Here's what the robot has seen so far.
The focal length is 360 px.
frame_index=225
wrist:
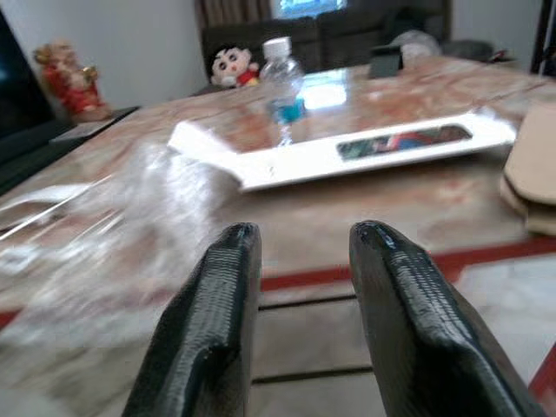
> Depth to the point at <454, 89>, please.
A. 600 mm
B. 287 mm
A.
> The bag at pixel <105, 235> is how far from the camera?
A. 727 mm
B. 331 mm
B.
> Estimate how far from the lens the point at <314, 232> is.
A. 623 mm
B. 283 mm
B.
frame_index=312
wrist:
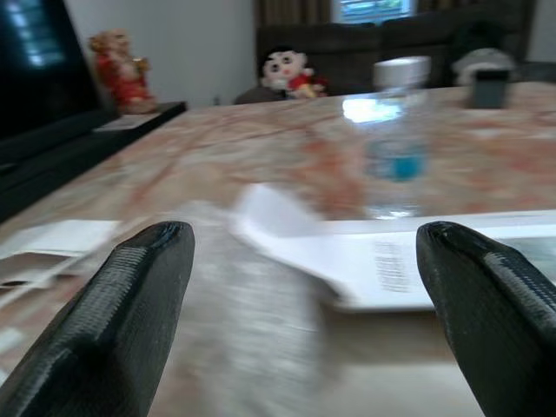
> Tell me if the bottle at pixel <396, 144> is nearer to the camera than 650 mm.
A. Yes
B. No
A.
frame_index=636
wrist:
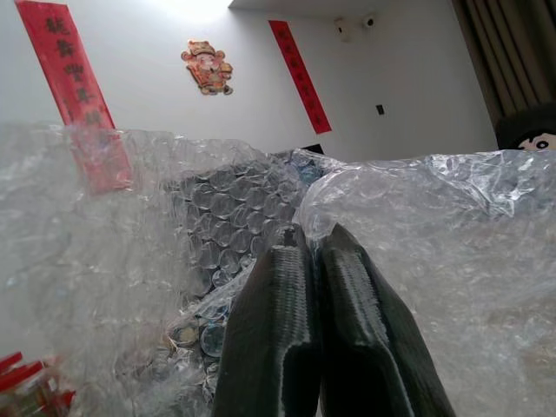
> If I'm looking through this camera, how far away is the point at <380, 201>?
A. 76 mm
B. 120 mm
B.
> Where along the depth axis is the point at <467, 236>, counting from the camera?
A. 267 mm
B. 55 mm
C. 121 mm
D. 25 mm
C.
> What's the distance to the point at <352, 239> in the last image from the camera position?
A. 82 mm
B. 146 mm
A.
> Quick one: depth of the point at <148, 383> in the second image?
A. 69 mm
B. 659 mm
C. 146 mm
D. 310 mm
A.
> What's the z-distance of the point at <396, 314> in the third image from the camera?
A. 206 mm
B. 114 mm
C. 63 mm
C.
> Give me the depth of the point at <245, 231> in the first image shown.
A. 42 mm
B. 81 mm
B.
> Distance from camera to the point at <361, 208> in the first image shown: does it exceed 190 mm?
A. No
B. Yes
B.
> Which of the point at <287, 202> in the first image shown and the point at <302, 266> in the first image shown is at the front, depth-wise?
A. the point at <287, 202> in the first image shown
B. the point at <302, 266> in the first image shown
B.
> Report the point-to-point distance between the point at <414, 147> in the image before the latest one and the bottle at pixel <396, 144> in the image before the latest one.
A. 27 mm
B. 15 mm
B.
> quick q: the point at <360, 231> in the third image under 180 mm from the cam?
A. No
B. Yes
B.
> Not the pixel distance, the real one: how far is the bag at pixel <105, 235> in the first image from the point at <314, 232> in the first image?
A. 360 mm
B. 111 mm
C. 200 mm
C.
